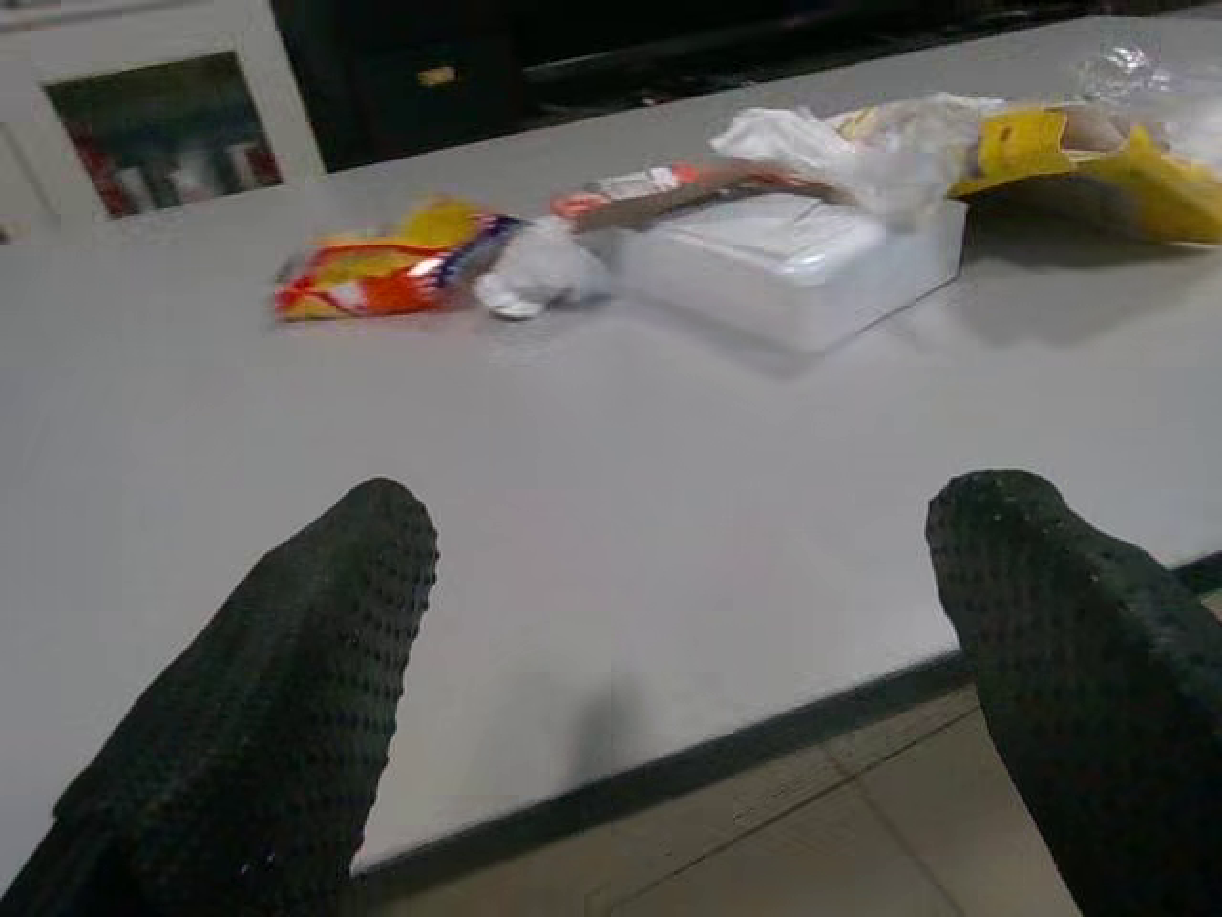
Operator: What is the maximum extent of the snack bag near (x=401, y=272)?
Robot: 0.140 metres.
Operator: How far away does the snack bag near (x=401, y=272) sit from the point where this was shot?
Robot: 0.396 metres.
